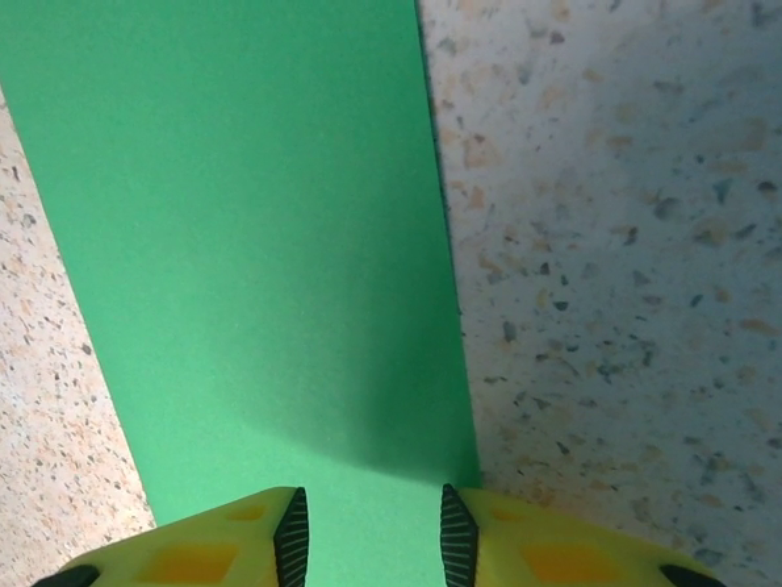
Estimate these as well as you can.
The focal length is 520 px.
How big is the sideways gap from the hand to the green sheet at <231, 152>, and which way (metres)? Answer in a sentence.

The horizontal offset in the image from the tool tip to the green sheet at <231, 152> is 0.026 m to the left.

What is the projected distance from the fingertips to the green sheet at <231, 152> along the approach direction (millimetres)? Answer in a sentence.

The remaining forward travel before the fingers are even with the green sheet at <231, 152> is 30 mm.

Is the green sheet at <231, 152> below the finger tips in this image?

No.

